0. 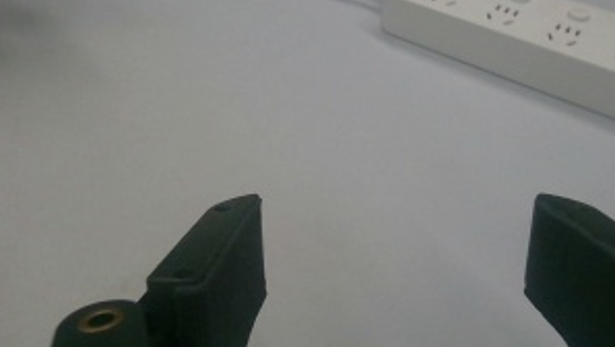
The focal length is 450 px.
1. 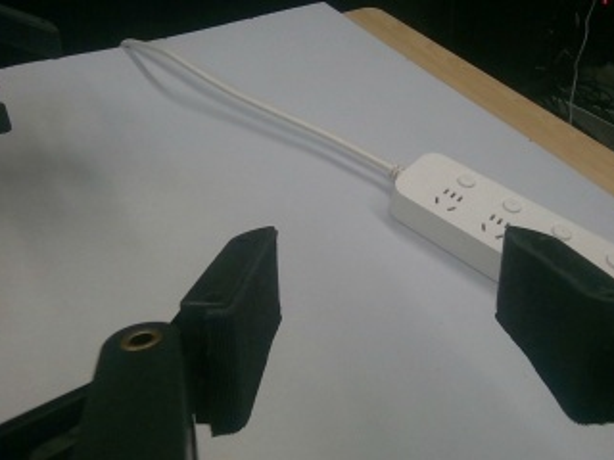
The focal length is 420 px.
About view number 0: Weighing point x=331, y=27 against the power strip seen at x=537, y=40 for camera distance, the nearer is the power strip seen at x=537, y=40.
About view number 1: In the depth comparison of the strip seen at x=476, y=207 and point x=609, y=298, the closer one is point x=609, y=298.
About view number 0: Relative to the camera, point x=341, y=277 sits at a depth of 20.3cm.
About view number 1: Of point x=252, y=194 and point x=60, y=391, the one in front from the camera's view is point x=60, y=391.
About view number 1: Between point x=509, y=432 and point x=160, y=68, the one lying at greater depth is point x=160, y=68.
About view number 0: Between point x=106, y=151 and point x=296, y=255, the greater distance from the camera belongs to point x=106, y=151.
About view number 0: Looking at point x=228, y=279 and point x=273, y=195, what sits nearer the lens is point x=228, y=279.
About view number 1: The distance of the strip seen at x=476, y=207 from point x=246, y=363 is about 28.3cm.
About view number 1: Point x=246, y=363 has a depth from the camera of 7.4cm.
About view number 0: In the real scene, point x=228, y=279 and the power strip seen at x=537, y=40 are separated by 26.7cm, point to point.
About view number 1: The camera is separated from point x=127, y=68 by 49.8cm.
